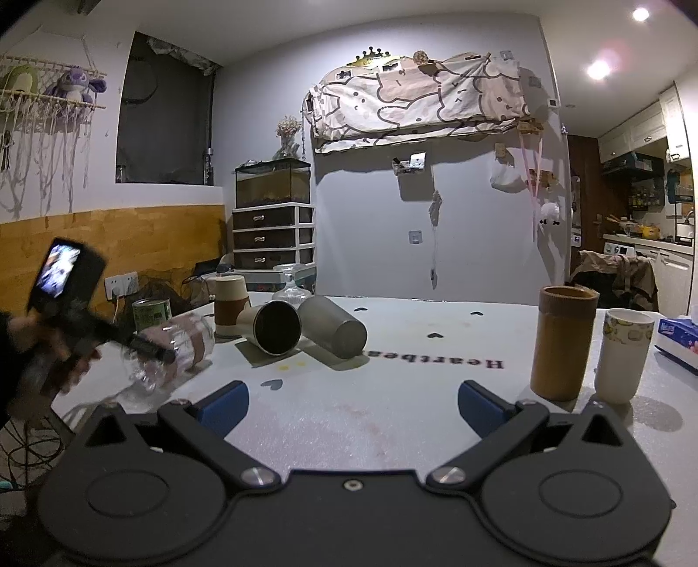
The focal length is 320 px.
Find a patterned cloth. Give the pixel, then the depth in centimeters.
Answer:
(419,98), 113.9 centimeters

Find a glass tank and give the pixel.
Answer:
(273, 183)

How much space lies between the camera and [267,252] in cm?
131.8

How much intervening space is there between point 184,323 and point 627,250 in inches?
118.38

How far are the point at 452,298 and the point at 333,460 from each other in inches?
45.95

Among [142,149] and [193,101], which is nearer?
[142,149]

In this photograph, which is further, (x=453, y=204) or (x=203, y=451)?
(x=453, y=204)

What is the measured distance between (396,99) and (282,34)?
0.753 metres

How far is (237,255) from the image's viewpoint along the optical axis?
1372mm

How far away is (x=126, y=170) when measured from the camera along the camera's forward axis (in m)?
1.035

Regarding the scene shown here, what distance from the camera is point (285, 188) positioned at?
50.19 inches

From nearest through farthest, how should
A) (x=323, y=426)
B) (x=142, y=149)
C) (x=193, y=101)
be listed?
1. (x=323, y=426)
2. (x=142, y=149)
3. (x=193, y=101)

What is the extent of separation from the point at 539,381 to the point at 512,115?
114.9 centimetres

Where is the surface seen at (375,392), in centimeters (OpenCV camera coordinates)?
(2.2, 10.2, 36.0)

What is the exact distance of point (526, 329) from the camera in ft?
1.764

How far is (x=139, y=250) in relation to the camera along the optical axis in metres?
1.106

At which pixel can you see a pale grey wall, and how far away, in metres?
[371, 227], 1.379 metres

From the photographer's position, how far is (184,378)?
0.391 metres

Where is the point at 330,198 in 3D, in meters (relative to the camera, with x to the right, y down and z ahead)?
(-0.116, -0.471, 1.405)

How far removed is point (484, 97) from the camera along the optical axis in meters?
1.045
